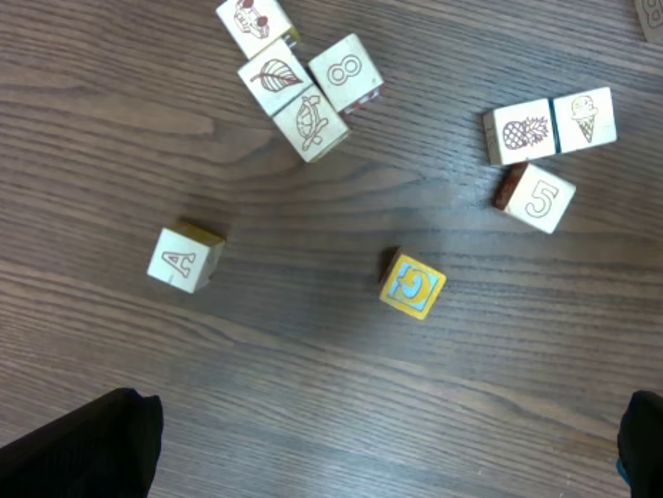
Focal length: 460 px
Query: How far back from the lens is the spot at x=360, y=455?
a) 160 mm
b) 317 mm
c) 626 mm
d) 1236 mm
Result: b
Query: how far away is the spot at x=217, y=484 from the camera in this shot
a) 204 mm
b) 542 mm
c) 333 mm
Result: c
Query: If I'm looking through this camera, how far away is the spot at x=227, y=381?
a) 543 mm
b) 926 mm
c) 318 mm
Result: c
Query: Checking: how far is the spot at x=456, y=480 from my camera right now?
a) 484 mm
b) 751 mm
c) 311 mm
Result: c
